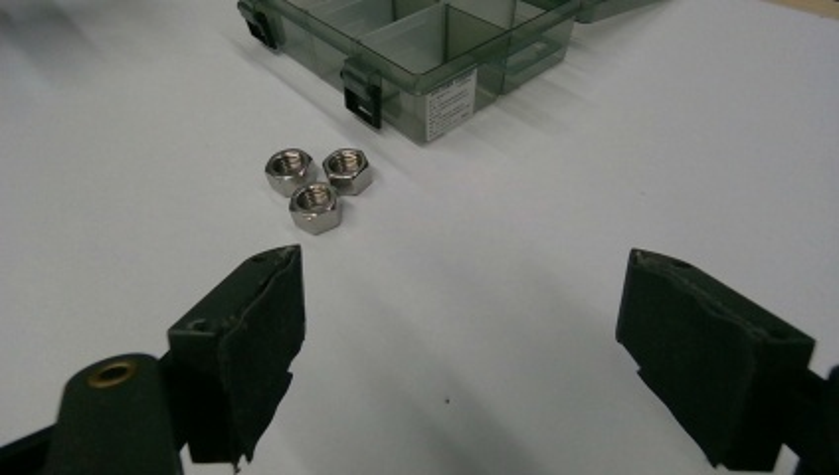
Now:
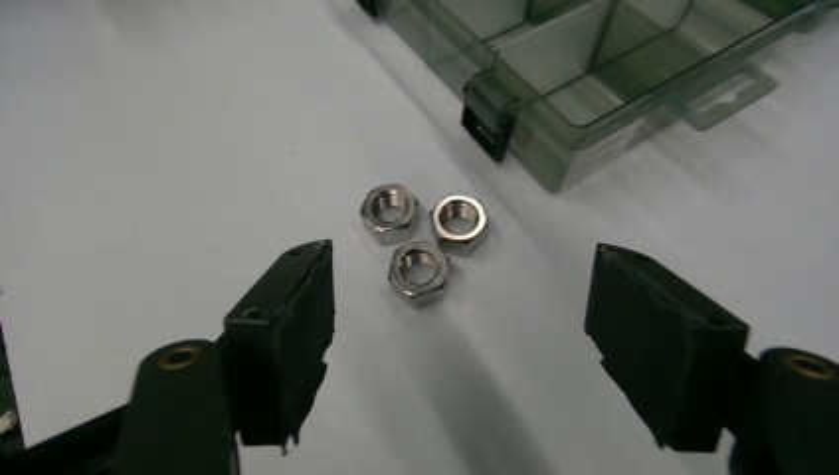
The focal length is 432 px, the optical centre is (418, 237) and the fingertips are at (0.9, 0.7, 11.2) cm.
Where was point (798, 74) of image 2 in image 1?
[596, 56]
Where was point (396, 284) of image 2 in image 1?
[296, 213]
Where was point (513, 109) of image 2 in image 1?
[376, 80]
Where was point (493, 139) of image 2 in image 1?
[369, 111]
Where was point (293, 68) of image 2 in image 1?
[207, 90]
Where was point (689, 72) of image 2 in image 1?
[497, 39]
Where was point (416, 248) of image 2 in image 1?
[311, 187]
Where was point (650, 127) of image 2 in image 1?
[490, 94]
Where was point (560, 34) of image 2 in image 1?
[411, 31]
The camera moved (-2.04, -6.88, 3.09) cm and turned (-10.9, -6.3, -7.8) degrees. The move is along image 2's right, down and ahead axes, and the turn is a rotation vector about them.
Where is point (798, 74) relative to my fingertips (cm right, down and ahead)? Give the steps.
In image 1: (596, 56)
Lens distortion: small
With the camera's turn undone = (596, 56) rotated by (10.9, 6.3, 7.8) degrees = (711, -30)
Shift in y = -30 - 74 = -104 px
Pixels from centre = -30 - 237 = -267 px
Depth = (focal length * move down - pixels from centre * move ahead) / shift = (432 * (-6.88) - (-267) * 3.09) / (-104) = (-2972.16 - (-825.03)) / (-104) = -2147.13 / (-104) = 20.6 cm
Right of the camera: about 18.3 cm
Down from the camera: about -7.9 cm
Offset = (right, down, depth) - fingertips = (18.3, -7.9, 20.6) - (0.9, 0.7, 11.2) = (17.4, -8.6, 9.4) cm
Between the fingers? no
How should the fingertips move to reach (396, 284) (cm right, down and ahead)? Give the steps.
In image 1: (296, 213)
Lens distortion: small
With the camera's turn undone = (296, 213) rotated by (10.9, 6.3, 7.8) degrees = (353, 117)
Shift in y = 117 - 284 = -167 px
Pixels from centre = 117 - 237 = -120 px
Depth = (focal length * move down - pixels from centre * move ahead) / shift = (432 * (-6.88) - (-120) * 3.09) / (-167) = (-2972.16 - (-370.8)) / (-167) = -2601.36 / (-167) = 15.6 cm
Right of the camera = (x - centre x) * depth / focal length = (396 - 418) * 15.6 / 432 = -0.8 cm
Down from the camera = (y - centre y) * depth / focal length = (284 - 237) * 15.6 / 432 = 1.7 cm
Offset = (right, down, depth) - fingertips = (-0.8, 1.7, 15.6) - (0.9, 0.7, 11.2) = (-1.7, 1.0, 4.4) cm
Between the fingers? no
